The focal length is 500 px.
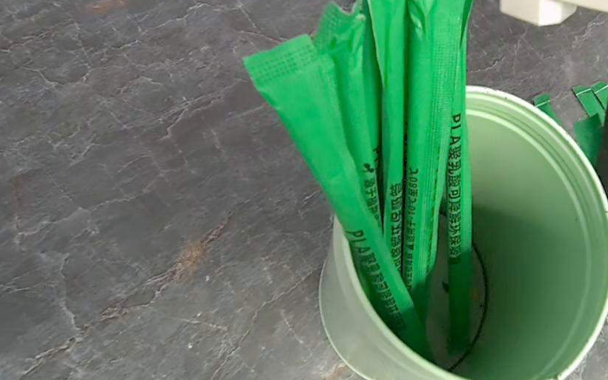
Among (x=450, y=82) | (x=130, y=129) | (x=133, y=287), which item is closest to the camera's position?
(x=450, y=82)

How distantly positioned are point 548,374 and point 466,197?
0.063 metres

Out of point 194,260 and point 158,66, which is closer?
point 194,260

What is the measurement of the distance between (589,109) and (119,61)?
0.337 metres

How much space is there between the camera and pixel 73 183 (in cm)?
33.8

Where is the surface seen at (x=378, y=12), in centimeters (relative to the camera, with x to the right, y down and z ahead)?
(1.9, -4.3, 12.7)

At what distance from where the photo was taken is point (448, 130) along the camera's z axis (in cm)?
14.3

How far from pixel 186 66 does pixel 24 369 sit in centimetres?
17.8

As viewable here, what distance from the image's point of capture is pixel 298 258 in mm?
324

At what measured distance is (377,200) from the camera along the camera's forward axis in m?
0.148

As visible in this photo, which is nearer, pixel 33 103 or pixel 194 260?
pixel 194 260

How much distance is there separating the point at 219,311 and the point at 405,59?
21.8 centimetres

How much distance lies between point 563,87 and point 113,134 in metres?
0.319

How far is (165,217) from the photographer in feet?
1.088

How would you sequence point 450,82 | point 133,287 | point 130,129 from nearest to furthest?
point 450,82 < point 133,287 < point 130,129

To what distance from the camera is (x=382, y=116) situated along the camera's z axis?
5.54 inches

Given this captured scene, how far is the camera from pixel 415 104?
137mm

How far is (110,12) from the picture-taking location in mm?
372

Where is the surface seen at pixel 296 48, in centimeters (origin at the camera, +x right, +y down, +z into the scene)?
(-0.1, -3.3, 12.7)

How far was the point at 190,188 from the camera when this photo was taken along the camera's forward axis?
0.337 metres

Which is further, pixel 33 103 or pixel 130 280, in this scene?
pixel 33 103

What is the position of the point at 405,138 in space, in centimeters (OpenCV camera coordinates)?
(3.0, -1.4, 14.4)
